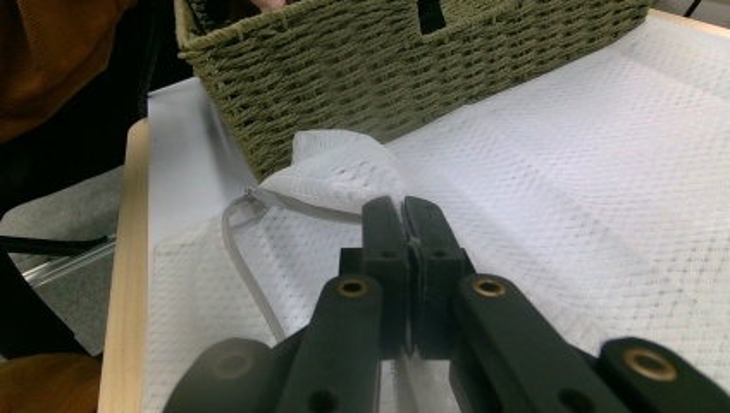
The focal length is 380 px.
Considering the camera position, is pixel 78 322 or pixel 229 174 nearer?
pixel 229 174

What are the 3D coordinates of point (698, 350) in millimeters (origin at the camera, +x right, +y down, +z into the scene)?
(148, 64, 165)

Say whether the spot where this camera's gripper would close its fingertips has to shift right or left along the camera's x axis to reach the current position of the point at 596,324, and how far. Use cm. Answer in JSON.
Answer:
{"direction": "right", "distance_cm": 10.4}

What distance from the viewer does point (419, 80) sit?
0.285 metres

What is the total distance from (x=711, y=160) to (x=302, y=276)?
0.264 meters

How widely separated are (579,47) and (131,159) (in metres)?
0.451

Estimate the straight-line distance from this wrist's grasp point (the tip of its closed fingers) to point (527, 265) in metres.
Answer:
0.130

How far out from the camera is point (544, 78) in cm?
32.2

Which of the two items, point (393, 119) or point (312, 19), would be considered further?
point (393, 119)

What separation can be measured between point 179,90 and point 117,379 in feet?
1.132

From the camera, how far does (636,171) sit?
23.6 centimetres

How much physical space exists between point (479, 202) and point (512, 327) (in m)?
0.195

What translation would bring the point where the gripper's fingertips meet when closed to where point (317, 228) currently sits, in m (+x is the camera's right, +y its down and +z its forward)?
(-0.041, 0.009, 0.148)

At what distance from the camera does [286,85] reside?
0.249 m

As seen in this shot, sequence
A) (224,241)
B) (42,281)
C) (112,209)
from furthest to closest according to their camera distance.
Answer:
1. (112,209)
2. (42,281)
3. (224,241)

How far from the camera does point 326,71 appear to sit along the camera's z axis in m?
0.253

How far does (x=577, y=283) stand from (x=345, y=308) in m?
0.176

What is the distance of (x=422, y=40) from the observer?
0.266m

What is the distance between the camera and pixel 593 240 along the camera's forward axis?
0.690 feet

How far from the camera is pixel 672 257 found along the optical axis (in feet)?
0.638

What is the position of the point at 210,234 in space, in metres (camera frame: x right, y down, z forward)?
(-0.114, 0.021, 0.277)

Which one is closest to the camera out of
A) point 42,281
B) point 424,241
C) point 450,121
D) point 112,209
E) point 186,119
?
point 424,241

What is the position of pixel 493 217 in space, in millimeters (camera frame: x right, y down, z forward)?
(82, 7, 236)

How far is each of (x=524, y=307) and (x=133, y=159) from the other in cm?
43.4

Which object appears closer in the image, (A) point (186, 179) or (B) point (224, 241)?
(B) point (224, 241)

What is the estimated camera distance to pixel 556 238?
21.7cm

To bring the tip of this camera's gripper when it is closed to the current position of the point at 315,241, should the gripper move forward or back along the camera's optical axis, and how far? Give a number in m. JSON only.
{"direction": "forward", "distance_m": 0.139}
